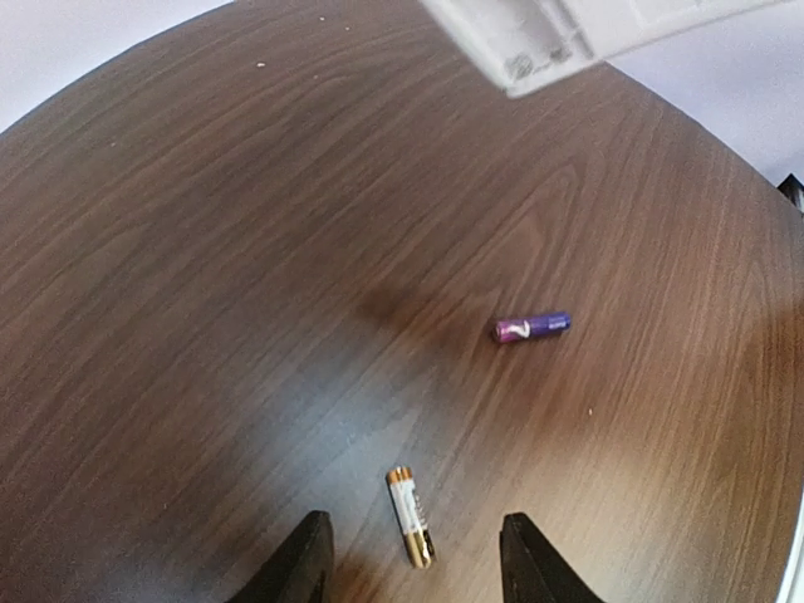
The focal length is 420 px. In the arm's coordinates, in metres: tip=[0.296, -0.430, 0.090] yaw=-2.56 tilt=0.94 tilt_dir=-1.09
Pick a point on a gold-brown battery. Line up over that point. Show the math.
Gold-brown battery: at (411, 520)
Going straight down, the gripper lands at: (389, 531)
Gap right in the image: about 0.008 m
Gap up in the image: about 0.005 m
Image right, in the arm's axes = (cos(yaw), sin(yaw)) = (cos(-2.56), sin(-2.56)) = (-0.836, -0.549)
Image up, in the arm's axes = (-sin(yaw), cos(yaw)) = (0.549, -0.836)
Move = gap right * image right + gap up * image up = 0.008 * (-0.836, -0.549) + 0.005 * (0.549, -0.836) = (-0.004, -0.009) m
Goal = tip + move = (0.296, -0.430) + (-0.004, -0.009) = (0.292, -0.439) m
Distance to move = sqrt((-0.004)^2 + (-0.009)^2) = 0.010 m
Already lined up (within 0.02 m)? 0.010 < 0.02, so yes
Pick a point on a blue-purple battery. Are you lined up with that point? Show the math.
Blue-purple battery: at (511, 329)
Going straight down, the gripper lands at: (389, 531)
Gap right in the image: about 0.057 m
Gap up in the image: about 0.096 m
Image right, in the arm's axes = (cos(yaw), sin(yaw)) = (cos(-2.56), sin(-2.56)) = (-0.836, -0.549)
Image up, in the arm's axes = (-sin(yaw), cos(yaw)) = (0.549, -0.836)
Move = gap right * image right + gap up * image up = 0.057 * (-0.836, -0.549) + 0.096 * (0.549, -0.836) = (0.005, -0.112) m
Goal = tip + move = (0.296, -0.430) + (0.005, -0.112) = (0.301, -0.542) m
Distance to move = sqrt(0.005^2 + (-0.112)^2) = 0.112 m
Lined up (within 0.02 m)? 0.112 >= 0.02, so no
